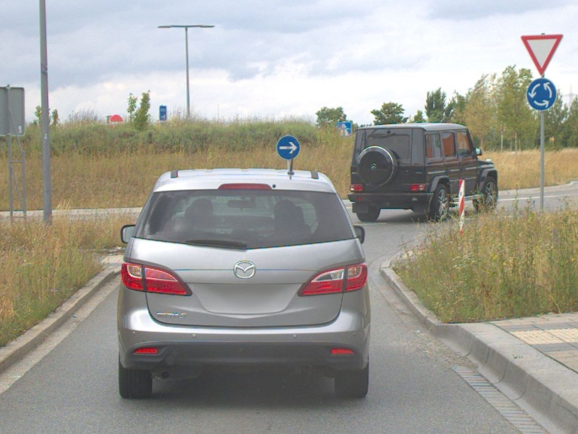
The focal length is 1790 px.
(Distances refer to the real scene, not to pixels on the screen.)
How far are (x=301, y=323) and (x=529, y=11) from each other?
2118cm

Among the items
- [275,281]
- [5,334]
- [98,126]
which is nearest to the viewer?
[275,281]

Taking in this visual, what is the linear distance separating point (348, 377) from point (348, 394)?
21cm

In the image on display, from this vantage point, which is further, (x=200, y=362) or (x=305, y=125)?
(x=305, y=125)

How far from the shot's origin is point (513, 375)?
13485mm

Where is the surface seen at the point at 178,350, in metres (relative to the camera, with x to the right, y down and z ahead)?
(-0.72, 0.86, 11.57)

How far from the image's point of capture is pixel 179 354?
11.6 m

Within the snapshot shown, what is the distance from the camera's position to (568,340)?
14741 millimetres

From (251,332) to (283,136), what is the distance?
39049 mm

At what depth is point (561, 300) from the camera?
1760cm

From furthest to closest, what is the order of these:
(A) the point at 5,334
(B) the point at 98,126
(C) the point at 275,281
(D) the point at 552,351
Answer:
1. (B) the point at 98,126
2. (A) the point at 5,334
3. (D) the point at 552,351
4. (C) the point at 275,281

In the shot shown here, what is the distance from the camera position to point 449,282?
19.6 meters

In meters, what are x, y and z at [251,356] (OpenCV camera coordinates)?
(-0.24, 0.90, 11.56)

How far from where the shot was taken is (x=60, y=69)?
102 feet

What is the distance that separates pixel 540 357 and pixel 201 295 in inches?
130

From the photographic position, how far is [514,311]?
58.0 feet

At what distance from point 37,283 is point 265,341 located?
8.04m

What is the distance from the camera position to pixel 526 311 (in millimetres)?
17569

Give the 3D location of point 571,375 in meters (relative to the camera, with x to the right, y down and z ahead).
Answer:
(1.96, 1.10, 12.45)

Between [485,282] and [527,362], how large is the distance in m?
5.83

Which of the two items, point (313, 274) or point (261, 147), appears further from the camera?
point (261, 147)

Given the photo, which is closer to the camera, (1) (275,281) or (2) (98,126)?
(1) (275,281)

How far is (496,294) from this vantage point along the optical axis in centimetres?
1907
